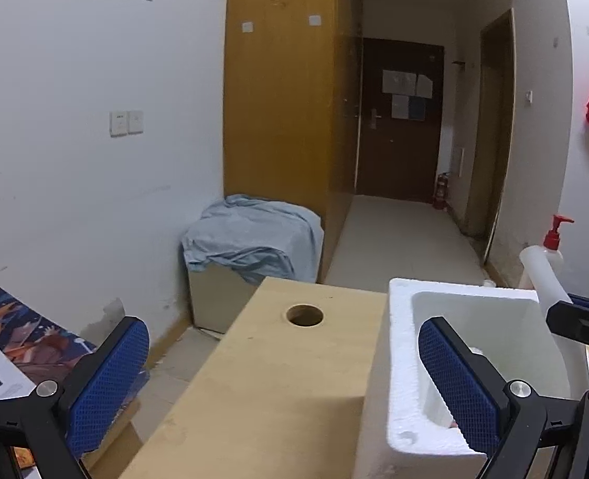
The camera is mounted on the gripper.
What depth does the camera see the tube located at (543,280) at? around 0.15 m
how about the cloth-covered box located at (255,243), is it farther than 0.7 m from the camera yes
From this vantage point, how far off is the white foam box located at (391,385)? around 0.17 m
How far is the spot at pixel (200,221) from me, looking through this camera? around 1.52 m
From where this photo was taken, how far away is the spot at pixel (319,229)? around 1.67 m
